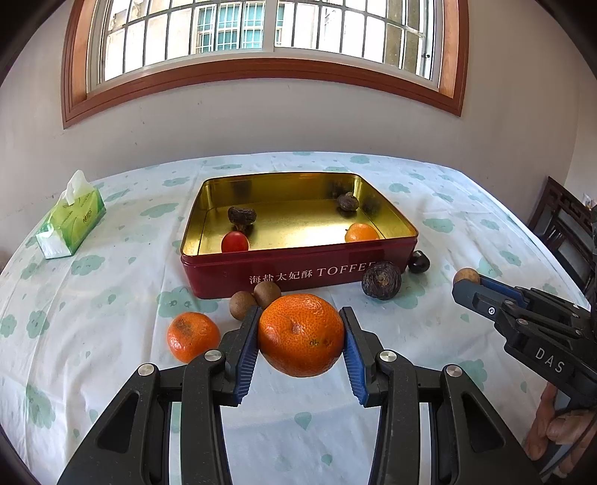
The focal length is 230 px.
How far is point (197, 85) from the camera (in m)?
0.49
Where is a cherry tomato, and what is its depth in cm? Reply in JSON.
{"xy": [235, 241], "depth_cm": 23.1}
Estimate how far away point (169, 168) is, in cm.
47.8
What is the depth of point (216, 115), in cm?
56.7
